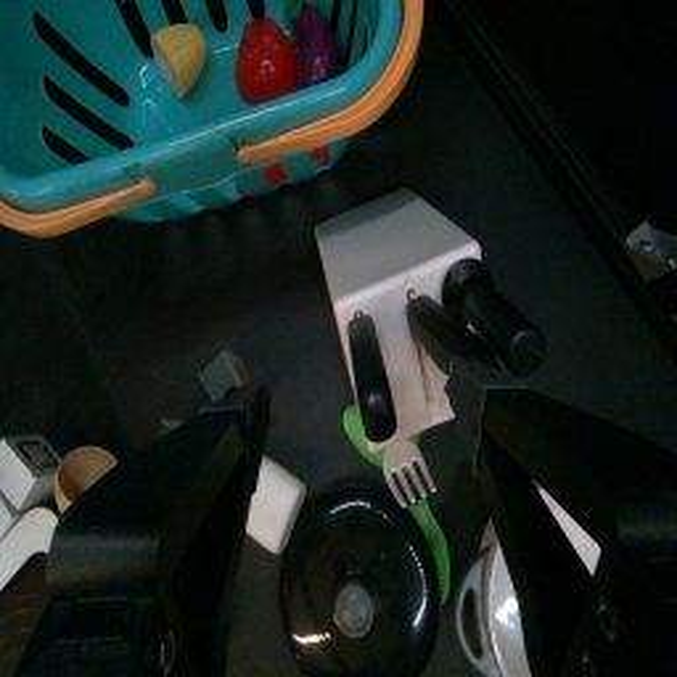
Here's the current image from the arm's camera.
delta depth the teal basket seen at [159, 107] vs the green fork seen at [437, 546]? about 2.7 inches
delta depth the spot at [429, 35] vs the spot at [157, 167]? about 5.4 inches
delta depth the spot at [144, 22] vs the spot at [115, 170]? about 4.9 inches
